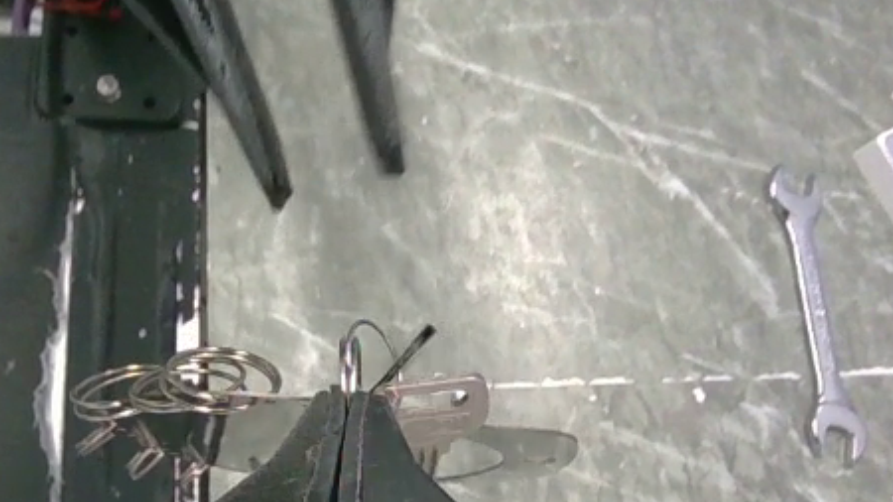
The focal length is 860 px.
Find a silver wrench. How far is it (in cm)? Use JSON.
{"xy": [794, 199], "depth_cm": 50.1}
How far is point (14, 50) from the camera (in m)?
0.438
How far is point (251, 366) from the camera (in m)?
0.416
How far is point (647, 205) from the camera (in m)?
0.485
